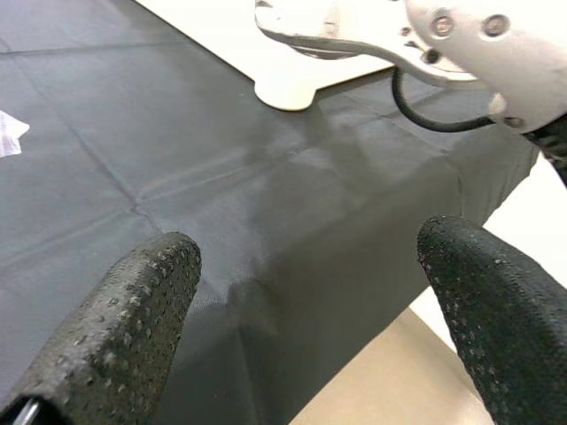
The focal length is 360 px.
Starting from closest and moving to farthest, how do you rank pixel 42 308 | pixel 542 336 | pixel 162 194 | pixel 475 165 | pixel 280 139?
pixel 542 336 → pixel 42 308 → pixel 162 194 → pixel 280 139 → pixel 475 165

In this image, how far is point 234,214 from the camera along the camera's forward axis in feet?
0.669

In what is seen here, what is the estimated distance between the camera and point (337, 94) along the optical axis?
0.339 metres

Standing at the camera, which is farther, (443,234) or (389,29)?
(389,29)

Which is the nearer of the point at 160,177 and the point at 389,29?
the point at 389,29

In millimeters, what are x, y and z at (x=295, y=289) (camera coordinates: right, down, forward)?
(4, 41, 186)

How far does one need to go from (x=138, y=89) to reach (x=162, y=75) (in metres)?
0.031

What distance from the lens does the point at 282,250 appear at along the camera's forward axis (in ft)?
0.640

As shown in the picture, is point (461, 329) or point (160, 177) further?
point (160, 177)

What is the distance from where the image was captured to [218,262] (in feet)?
0.584

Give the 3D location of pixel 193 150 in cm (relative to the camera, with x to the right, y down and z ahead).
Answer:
(-6.2, -4.0, 23.7)

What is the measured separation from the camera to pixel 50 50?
287 mm

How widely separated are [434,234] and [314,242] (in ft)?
0.377

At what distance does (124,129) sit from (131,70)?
8.6 centimetres

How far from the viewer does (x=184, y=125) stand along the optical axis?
0.834 ft

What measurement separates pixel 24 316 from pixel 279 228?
0.400 feet

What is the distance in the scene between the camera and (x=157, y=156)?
22.4 centimetres

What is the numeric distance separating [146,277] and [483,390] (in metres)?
0.071

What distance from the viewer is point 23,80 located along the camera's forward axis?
249 mm

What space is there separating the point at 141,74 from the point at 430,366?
0.897 m

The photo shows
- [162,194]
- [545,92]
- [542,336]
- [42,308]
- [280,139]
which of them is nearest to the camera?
[542,336]

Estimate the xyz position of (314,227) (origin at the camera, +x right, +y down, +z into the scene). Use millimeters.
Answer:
(16, 10, 212)

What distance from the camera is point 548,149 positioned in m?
0.131
